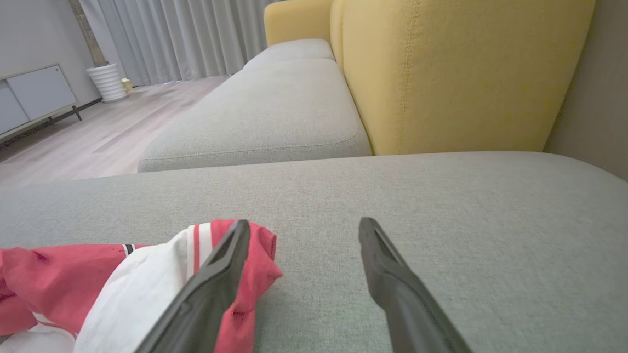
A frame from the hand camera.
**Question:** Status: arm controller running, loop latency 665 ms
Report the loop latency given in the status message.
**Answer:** The loop latency is 665 ms.

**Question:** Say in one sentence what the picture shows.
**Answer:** The picture shows a gripper over a grey and yellow sofa with a red and white cloth item lying on it.

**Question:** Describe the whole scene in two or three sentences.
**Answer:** A grey sofa with yellow back cushions fills most of the view, and a red and white piece of fabric lies on the seat at the lower left. Two dark gripper fingers reach in from the bottom edge. Behind the sofa are a pale wood-look floor, a low cabinet, a white ribbed pot and grey curtains.

**Question:** Of the yellow backrest at (458, 63) and the point at (114, 134), which sits deeper in the scene?
**Answer:** The point at (114, 134) is the more distant one.

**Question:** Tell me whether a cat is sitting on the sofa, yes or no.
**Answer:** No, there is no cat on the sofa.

